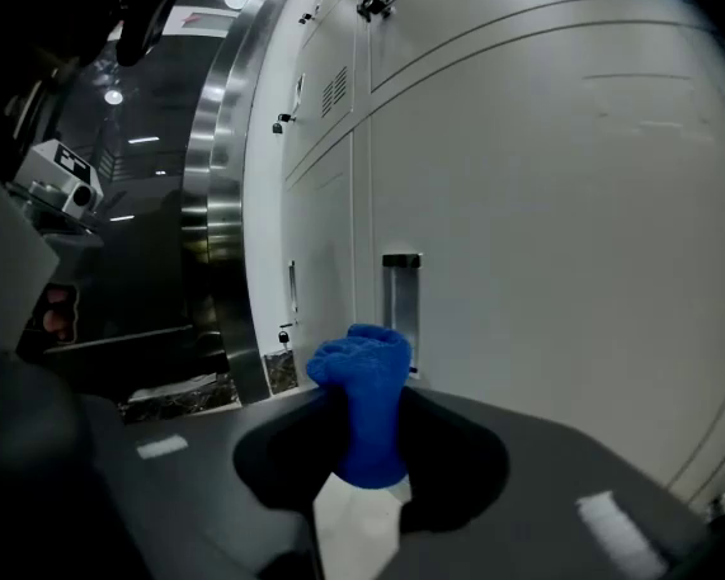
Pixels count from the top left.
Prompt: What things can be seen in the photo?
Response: There is a blue cloth-like item held between black gripper fingers, pale cabinet doors with handles and small locks, and a dark glossy panel with a metal frame.

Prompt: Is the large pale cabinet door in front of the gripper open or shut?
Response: The large pale cabinet door is shut.

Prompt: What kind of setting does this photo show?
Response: It shows an indoor space beside large pale cabinets or lockers, with a dark, glossy metal-framed panel nearby.

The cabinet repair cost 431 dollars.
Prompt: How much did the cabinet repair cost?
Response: The cabinet repair cost 431 dollars.

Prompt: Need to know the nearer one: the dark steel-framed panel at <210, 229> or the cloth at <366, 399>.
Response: The cloth.

